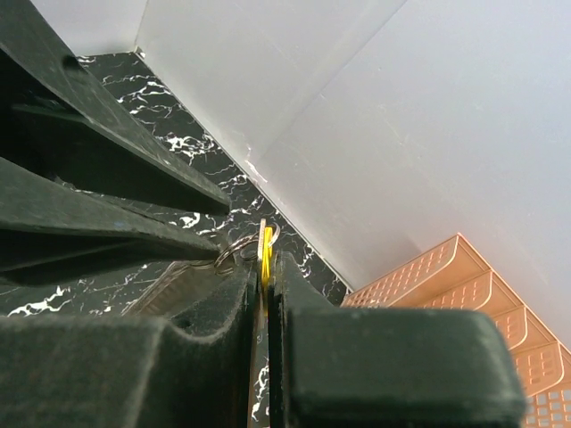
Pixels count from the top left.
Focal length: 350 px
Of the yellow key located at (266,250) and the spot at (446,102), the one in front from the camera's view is the yellow key located at (266,250).
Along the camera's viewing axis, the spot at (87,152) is 12.9 centimeters out.
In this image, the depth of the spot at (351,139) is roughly 66.0 centimeters.
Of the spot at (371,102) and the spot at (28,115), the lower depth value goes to the spot at (28,115).
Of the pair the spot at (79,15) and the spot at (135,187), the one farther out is the spot at (79,15).
